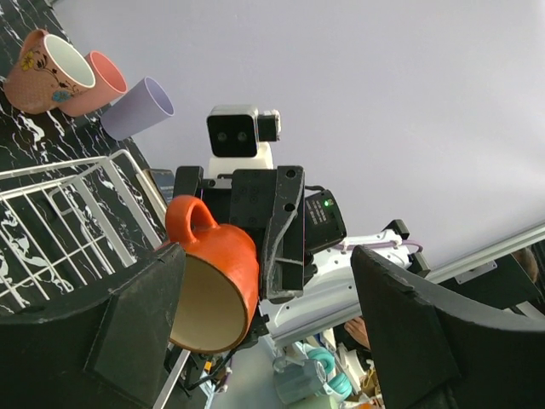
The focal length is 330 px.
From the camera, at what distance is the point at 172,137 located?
81.1 centimetres

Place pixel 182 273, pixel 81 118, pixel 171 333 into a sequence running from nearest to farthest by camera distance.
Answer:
pixel 182 273 → pixel 171 333 → pixel 81 118

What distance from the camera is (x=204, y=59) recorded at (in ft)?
2.493

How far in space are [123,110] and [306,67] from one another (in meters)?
0.404

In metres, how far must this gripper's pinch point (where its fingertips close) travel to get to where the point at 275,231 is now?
0.072

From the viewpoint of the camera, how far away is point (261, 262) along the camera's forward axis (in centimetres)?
19.5

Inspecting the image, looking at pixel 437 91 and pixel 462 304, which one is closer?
pixel 462 304

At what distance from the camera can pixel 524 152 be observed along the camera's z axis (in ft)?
2.485

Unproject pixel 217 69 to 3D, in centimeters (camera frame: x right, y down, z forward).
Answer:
(-13.0, -31.9, 76.4)

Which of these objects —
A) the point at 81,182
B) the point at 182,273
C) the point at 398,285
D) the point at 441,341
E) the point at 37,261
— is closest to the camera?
the point at 441,341

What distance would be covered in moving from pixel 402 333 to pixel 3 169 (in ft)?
1.641

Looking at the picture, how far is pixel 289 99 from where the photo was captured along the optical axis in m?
0.768

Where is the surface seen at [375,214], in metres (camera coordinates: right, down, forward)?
(0.251, 0.016, 0.821)

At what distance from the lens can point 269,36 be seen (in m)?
0.737

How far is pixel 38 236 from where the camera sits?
413 mm

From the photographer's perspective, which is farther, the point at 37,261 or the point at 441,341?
the point at 37,261

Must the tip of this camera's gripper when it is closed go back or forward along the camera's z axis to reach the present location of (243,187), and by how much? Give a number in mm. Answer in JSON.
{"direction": "forward", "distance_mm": 128}

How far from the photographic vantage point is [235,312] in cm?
15.9

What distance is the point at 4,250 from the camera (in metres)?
0.366

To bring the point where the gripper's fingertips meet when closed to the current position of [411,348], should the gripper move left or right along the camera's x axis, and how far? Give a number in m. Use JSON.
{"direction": "right", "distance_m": 0.039}

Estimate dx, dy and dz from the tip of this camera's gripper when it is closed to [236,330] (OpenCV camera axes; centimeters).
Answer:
(-1.6, 4.1, 1.3)

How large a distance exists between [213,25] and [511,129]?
0.714 meters

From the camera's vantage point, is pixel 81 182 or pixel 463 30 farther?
pixel 463 30

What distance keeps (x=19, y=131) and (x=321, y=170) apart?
1.918 feet

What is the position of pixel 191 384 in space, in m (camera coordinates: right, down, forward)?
(-0.131, 0.282, 0.524)

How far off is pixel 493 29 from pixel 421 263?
0.569 meters

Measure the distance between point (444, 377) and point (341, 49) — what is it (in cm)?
77.5
